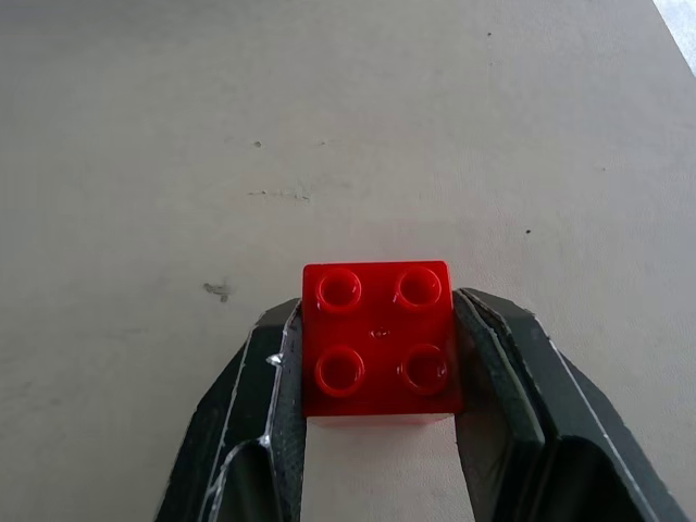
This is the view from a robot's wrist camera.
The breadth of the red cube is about 3.0 cm.
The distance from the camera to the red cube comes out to 8.4 cm.
